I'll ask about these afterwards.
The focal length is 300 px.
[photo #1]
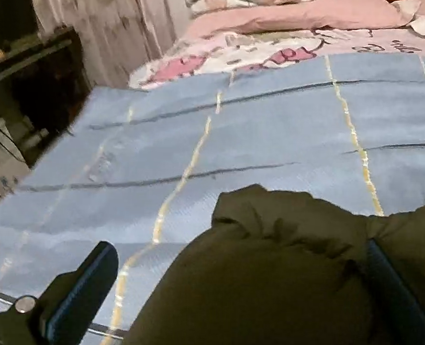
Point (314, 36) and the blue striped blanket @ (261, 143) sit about 50.9 centimetres from each other.
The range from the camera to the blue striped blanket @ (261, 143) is 27.6 centimetres.
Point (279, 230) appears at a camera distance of 14.0 centimetres.
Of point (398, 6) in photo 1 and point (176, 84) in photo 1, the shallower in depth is point (176, 84) in photo 1.
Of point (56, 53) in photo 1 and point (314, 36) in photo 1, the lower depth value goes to point (314, 36) in photo 1.
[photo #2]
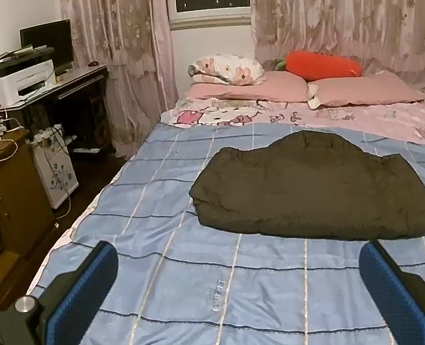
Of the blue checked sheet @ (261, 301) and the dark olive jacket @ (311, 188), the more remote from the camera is the dark olive jacket.
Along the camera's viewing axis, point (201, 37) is 181.2 centimetres out.
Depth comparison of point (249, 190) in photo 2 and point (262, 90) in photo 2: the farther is point (262, 90) in photo 2.
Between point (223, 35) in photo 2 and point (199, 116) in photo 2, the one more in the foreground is point (199, 116) in photo 2.
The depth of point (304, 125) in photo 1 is 28.0 centimetres.
